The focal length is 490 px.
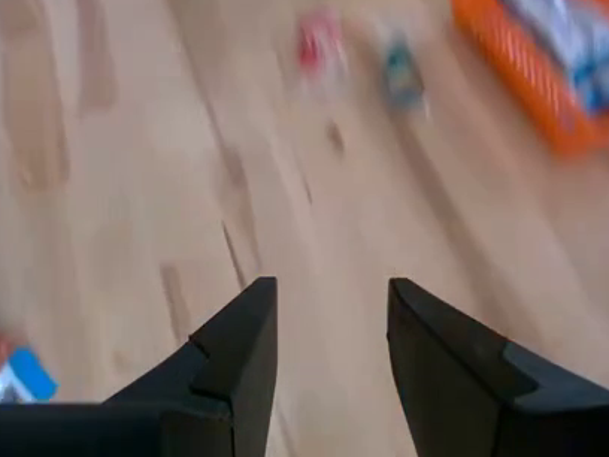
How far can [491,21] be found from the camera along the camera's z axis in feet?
0.90

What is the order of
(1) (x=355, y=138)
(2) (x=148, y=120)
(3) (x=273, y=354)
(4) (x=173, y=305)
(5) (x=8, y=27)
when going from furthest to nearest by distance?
(5) (x=8, y=27)
(2) (x=148, y=120)
(1) (x=355, y=138)
(4) (x=173, y=305)
(3) (x=273, y=354)

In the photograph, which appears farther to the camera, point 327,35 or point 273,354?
point 327,35

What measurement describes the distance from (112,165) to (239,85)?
0.10 m

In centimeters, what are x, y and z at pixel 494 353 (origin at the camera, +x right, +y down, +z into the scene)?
(2.8, 1.8, 7.2)

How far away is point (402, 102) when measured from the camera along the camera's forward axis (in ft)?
1.02

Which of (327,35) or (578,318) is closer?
(578,318)

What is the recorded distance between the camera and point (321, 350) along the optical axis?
0.864 ft

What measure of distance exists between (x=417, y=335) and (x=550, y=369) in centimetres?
2.4

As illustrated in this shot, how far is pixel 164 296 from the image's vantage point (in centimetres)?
28.4

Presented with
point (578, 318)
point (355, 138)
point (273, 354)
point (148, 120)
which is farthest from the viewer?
point (148, 120)

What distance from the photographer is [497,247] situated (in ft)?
0.89

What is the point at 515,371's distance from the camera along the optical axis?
0.219 feet

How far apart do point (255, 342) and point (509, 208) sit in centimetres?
24.0

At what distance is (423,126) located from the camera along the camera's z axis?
0.994 feet

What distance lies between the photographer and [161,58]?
34.6 cm

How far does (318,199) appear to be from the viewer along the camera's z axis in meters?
0.29

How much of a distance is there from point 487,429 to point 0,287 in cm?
31.6

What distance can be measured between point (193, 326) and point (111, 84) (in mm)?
188

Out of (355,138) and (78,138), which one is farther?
(78,138)

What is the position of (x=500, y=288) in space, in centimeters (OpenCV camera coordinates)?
(10.6, 3.3, 26.3)

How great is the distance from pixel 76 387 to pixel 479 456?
0.857 feet

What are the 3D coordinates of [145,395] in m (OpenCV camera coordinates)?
(-0.019, 0.020, 0.059)
